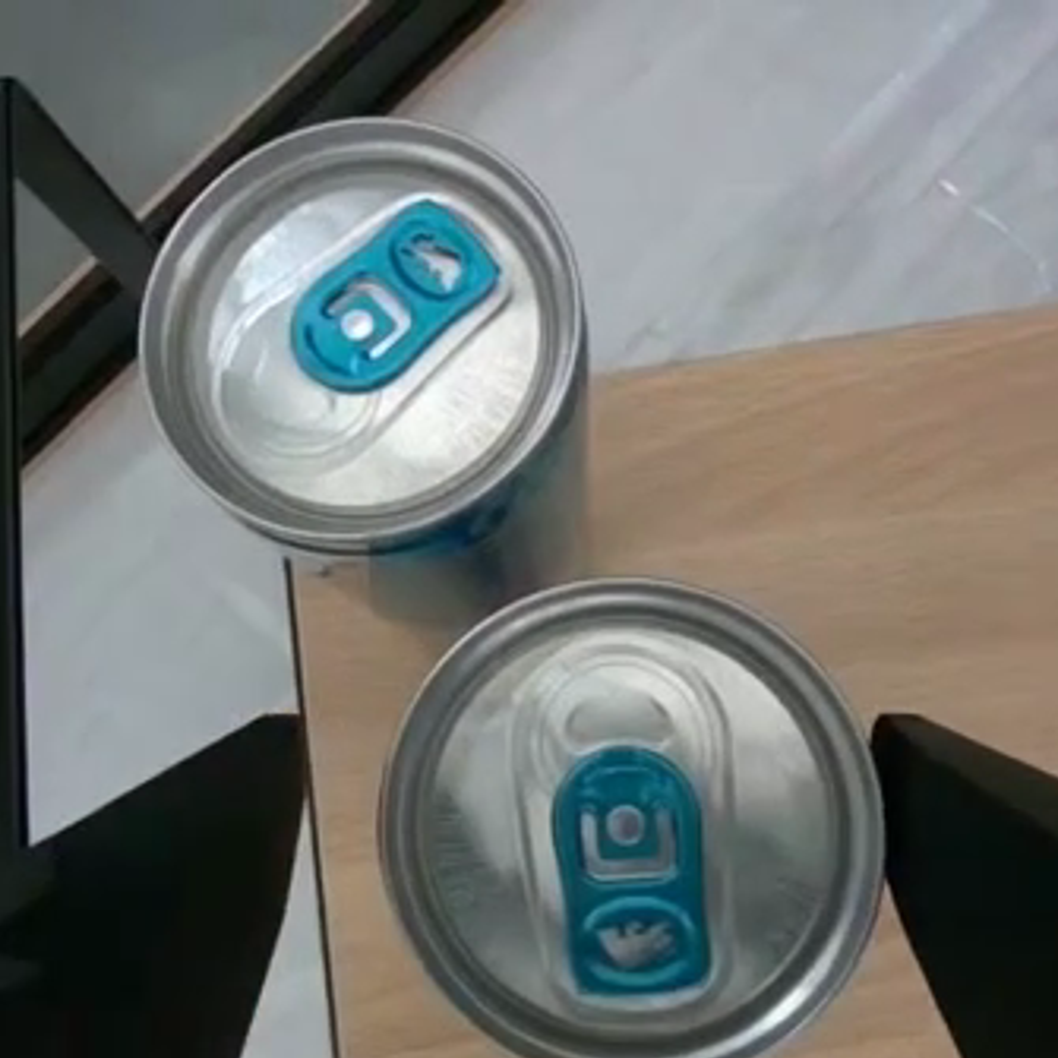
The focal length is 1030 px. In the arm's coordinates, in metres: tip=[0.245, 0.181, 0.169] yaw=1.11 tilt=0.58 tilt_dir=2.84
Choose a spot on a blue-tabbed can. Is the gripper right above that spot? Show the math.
Blue-tabbed can: pixel (623, 829)
Going straight down, the gripper lands at: (577, 756)
Error right in the image ≈ 0.004 m
Error up in the image ≈ -0.007 m
Image right, in the arm's axes = (cos(yaw), sin(yaw)) = (cos(1.11), sin(1.11)) = (0.445, 0.896)
Image up, in the arm's axes = (-sin(yaw), cos(yaw)) = (-0.896, 0.445)
Move = error right × image right + error up × image up = 0.004 × (0.445, 0.896) + (-0.007) × (-0.896, 0.445) = (0.008, 0.000) m
Goal = tip + move = (0.245, 0.181) + (0.008, 0.000) = (0.253, 0.181) m
Distance to move = √(0.008² + 0.000²) = 0.008 m
Lined up (within 0.02 m)? 0.008 < 0.02, so yes
